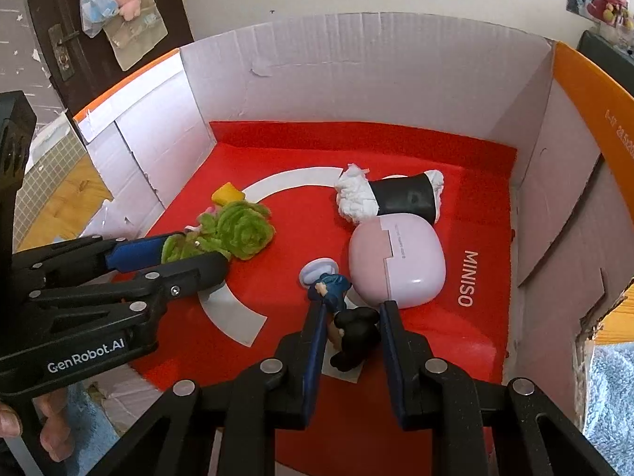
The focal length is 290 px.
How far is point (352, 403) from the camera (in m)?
0.109
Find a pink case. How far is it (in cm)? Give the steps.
Location: (396, 256)
Endpoints: (349, 268), (443, 254)
Size in the image = √((443 - 349)² + (268 - 254)²) = 95 px
Physical size ≈ 4.4 cm
Depth = focal length · physical size / size in the image = 290 · 4.4 / 95 = 13.4 cm
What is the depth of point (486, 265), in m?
0.144
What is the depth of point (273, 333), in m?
0.135
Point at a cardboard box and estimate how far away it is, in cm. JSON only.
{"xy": [570, 139], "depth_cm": 9.7}
